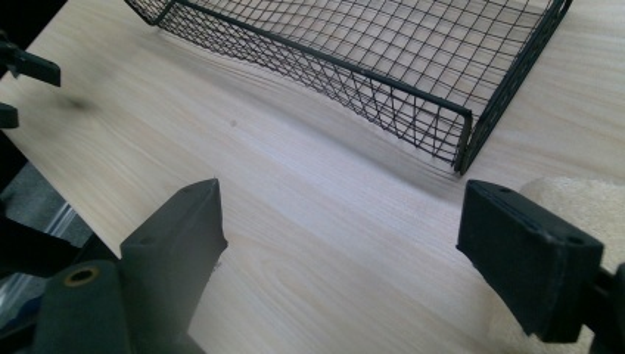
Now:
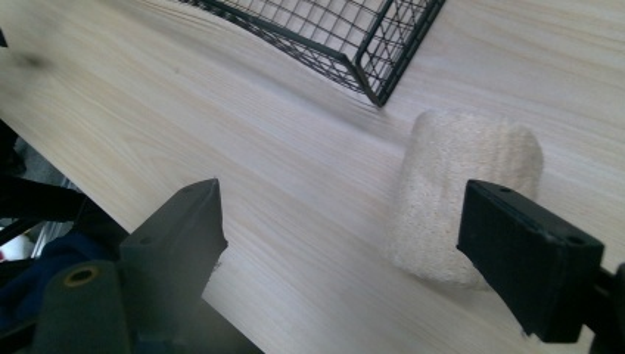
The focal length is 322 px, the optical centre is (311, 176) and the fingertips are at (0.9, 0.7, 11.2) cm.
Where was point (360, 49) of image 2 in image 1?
[488, 106]
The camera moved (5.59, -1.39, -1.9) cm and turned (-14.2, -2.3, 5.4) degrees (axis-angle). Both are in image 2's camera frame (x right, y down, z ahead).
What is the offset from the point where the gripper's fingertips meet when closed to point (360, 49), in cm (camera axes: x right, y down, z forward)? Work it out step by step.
Match in image 1: (488, 106)
Lens distortion: small
Corrected for the turn = (488, 106) rotated by (14.2, 2.3, -5.4) degrees = (512, -7)
Disparity in x = 512 - 360 = 152 px
Pixels from centre = 512 - 311 = 201 px
Depth = (focal length × move right - pixels from centre × move ahead) / disparity = (322 × 5.59 - 201 × (-1.9)) / 152 = (1799.98 - (-381.9)) / 152 = 2181.88 / 152 = 14.4 cm
Right of the camera = (x - centre x) × depth / focal length = (360 - 311) × 14.4 / 322 = 2.2 cm
Down from the camera = (y - centre y) × depth / focal length = (49 - 176) × 14.4 / 322 = -5.7 cm
From the fingertips = (right, down, depth) - fingertips = (2.2, -5.7, 14.4) - (0.9, 0.7, 11.2) = (1.3, -6.4, 3.2) cm
Between the fingers? no
